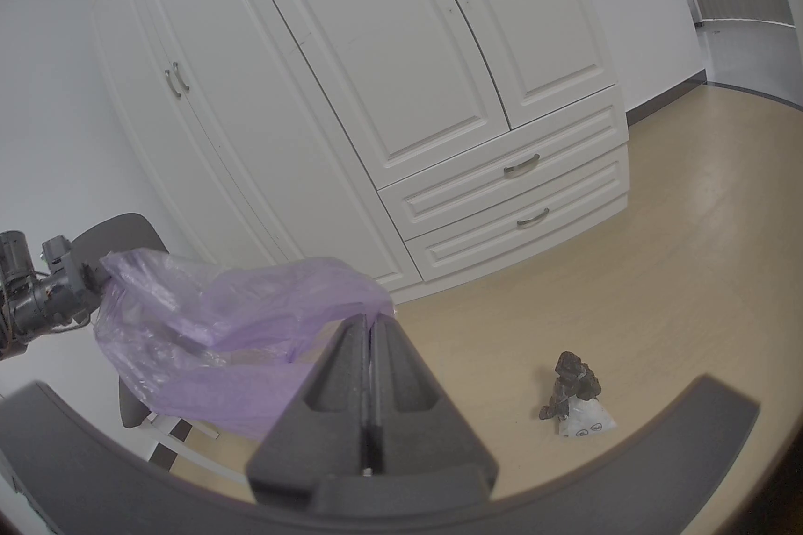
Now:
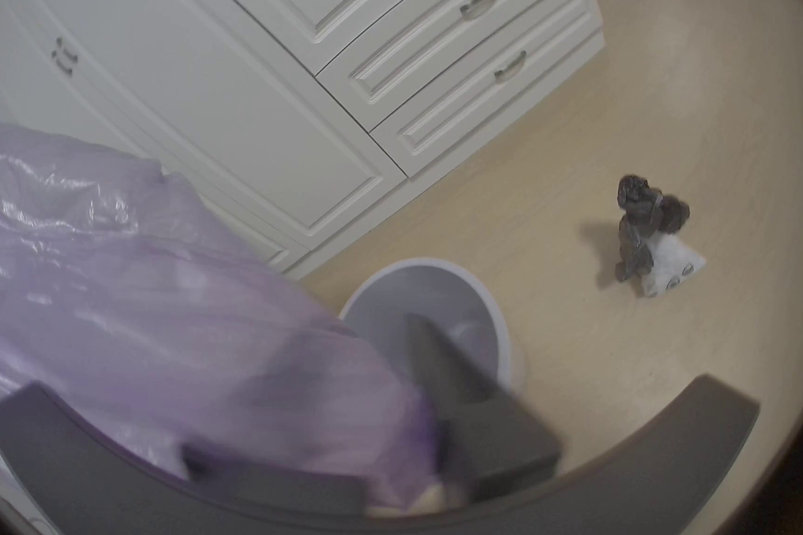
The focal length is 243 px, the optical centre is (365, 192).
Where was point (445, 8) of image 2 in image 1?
[493, 166]
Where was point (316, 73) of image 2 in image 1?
[379, 188]
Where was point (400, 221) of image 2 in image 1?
[406, 311]
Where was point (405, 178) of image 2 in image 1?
[421, 280]
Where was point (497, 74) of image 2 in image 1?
[520, 223]
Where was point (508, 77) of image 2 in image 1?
[529, 226]
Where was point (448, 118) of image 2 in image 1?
[469, 246]
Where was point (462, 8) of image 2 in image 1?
[506, 169]
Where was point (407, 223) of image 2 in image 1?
[411, 316]
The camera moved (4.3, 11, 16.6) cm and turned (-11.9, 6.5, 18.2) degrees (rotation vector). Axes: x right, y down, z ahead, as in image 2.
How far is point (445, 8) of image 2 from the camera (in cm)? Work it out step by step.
Match in image 1: (493, 166)
Lens distortion: too large to triangulate
Depth by eye ≈ 43.2 cm
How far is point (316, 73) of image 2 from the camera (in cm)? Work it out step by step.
Match in image 1: (379, 188)
Lens distortion: too large to triangulate
Depth by eye ≈ 48.8 cm
